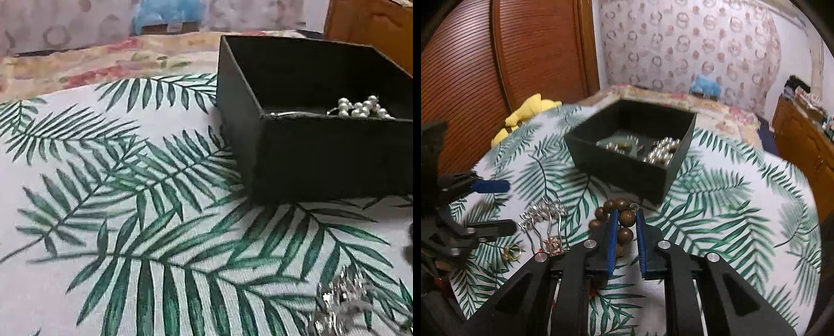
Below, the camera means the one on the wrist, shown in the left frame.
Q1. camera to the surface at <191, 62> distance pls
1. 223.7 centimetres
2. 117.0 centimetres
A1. 2

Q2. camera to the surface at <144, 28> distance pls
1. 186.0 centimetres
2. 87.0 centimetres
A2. 1

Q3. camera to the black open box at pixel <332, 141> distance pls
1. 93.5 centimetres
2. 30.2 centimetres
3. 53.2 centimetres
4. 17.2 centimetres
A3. 4

